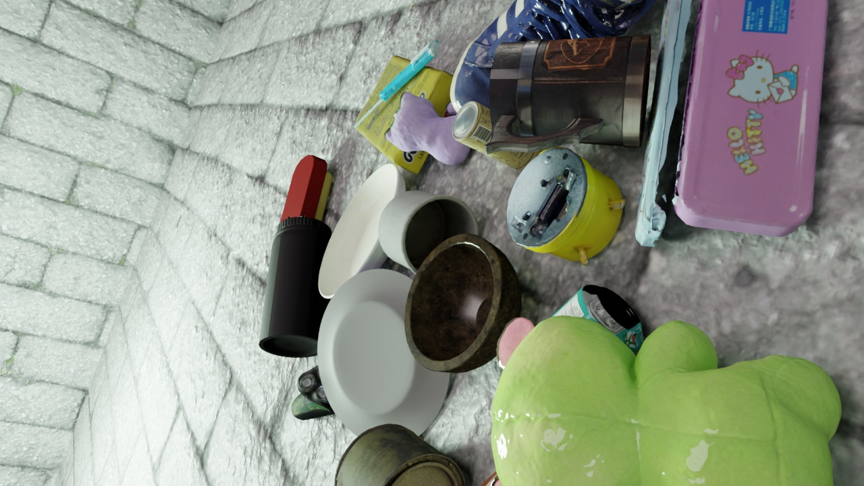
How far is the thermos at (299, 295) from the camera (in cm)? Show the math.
Edge pixels: (305, 216), (288, 357)
True span parallel to the image plane ≈ 19.6 cm
Span in the image = √((305 - 288)² + (357 - 216)²) = 142 px
Focal length ≈ 620 px
Depth = focal length · true span / span in the image = 620 · 19.6 / 142 = 85.6 cm
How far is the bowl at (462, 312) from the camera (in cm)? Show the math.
Edge pixels: (460, 234), (460, 373)
True span parallel to the image plane ≈ 12.2 cm
Span in the image = 373 - 234 = 139 px
Depth = focal length · true span / span in the image = 620 · 12.2 / 139 = 54.4 cm
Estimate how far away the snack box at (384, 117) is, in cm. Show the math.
Edge pixels: (438, 69), (391, 162)
True span parallel to the image plane ≈ 13.3 cm
Span in the image = √((438 - 391)² + (162 - 69)²) = 104 px
Depth = focal length · true span / span in the image = 620 · 13.3 / 104 = 79.3 cm
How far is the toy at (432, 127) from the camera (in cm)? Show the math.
Edge pixels: (394, 117), (470, 149)
True span parallel to the image plane ≈ 9.1 cm
Span in the image = √((470 - 394)² + (149 - 117)²) = 82 px
Depth = focal length · true span / span in the image = 620 · 9.1 / 82 = 68.8 cm
